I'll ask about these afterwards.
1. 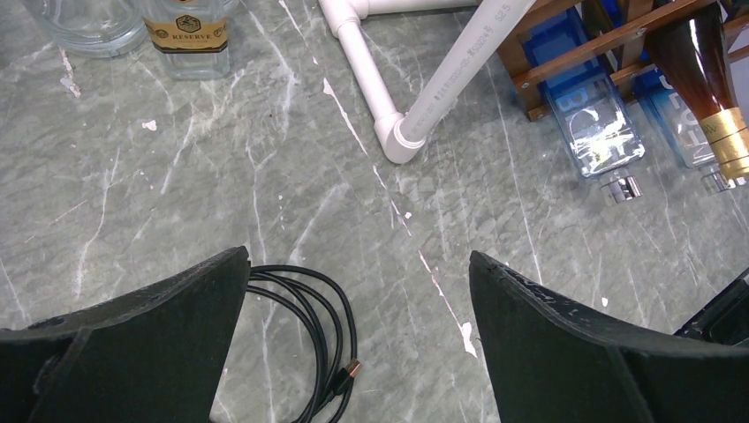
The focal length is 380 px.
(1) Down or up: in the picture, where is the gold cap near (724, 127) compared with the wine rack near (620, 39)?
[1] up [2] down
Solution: [2]
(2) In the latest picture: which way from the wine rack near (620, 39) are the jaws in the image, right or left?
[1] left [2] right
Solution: [1]
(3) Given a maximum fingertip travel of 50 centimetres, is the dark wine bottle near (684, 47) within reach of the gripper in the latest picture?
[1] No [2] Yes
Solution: [2]
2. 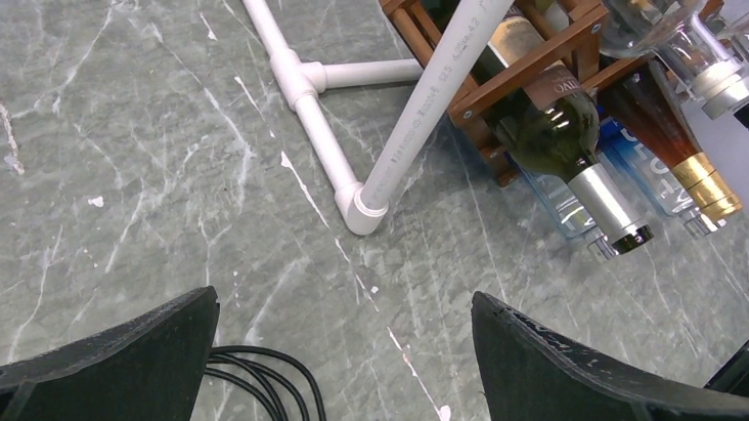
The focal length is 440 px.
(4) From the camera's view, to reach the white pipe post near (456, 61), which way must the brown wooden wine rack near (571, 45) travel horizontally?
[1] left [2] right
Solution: [1]
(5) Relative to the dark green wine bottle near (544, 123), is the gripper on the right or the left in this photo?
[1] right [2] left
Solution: [2]
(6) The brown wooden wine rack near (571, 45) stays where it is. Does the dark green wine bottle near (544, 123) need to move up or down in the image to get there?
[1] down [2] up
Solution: [2]
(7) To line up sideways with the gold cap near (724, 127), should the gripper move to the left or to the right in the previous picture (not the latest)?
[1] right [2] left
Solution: [1]
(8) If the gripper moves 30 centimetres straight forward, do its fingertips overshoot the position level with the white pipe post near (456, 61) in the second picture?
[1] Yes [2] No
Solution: [1]
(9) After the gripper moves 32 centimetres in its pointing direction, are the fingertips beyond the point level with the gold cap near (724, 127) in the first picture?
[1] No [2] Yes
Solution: [2]
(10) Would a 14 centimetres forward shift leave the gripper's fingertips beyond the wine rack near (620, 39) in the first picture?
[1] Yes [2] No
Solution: [2]
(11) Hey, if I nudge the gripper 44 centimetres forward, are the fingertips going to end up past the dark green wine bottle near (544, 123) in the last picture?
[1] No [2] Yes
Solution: [2]
